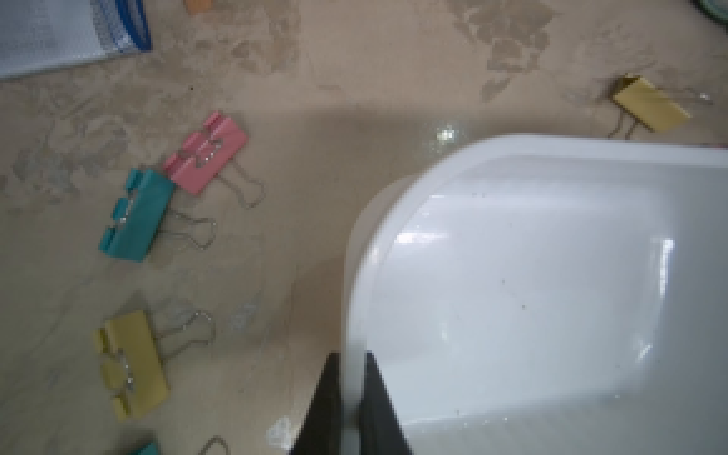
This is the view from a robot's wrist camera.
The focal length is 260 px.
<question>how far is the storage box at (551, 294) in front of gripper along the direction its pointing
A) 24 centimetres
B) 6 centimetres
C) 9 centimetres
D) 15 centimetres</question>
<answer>B) 6 centimetres</answer>
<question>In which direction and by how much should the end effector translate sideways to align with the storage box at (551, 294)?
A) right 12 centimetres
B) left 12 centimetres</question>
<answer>A) right 12 centimetres</answer>
